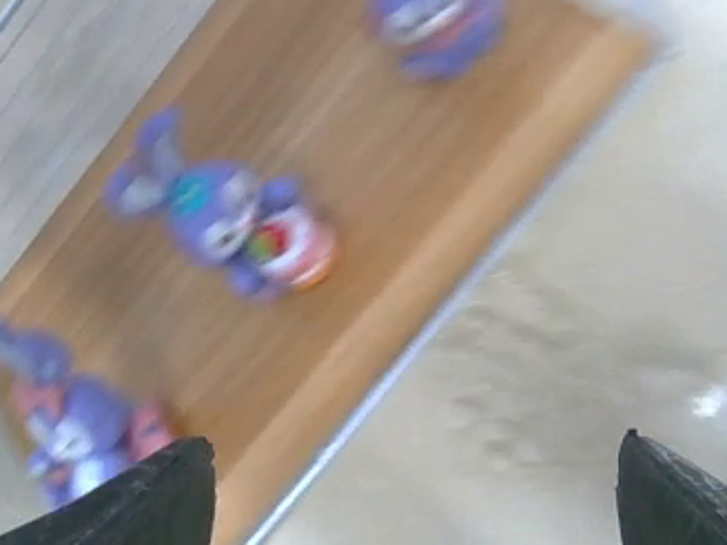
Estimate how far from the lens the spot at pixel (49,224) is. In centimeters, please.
42.4
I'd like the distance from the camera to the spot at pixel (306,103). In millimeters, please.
367
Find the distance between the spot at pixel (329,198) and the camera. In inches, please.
13.6
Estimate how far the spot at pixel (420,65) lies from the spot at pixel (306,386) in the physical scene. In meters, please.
0.126
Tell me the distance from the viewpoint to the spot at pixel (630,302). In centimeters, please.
28.6
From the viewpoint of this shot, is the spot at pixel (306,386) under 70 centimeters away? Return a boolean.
true
